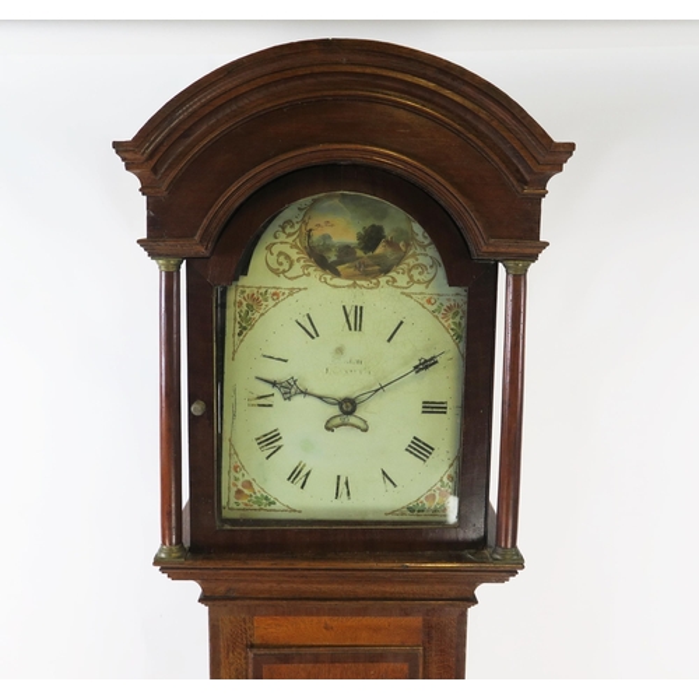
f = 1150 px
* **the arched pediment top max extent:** 0.54 m.
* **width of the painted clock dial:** 0.30 m.
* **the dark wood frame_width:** 0.38 m.
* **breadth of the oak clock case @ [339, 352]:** 0.46 m.
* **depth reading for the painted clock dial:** 1.46 m.
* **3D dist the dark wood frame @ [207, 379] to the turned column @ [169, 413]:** 0.06 m.
